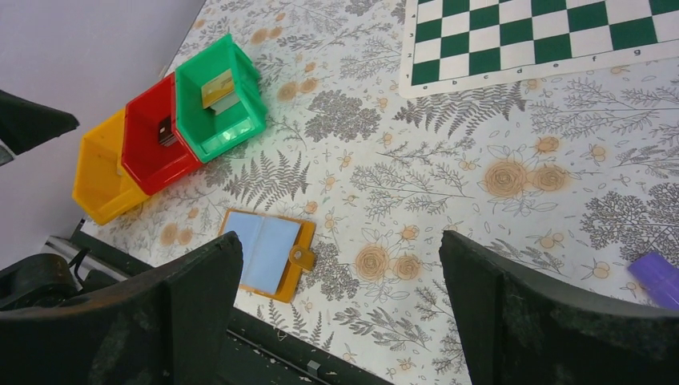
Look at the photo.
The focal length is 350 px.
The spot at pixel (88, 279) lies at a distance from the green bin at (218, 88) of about 0.401 metres.
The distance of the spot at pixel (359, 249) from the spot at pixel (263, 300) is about 0.142 metres.
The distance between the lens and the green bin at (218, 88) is 0.599 metres.
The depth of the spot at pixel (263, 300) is 0.439 metres.
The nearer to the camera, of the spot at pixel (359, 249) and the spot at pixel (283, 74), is the spot at pixel (359, 249).
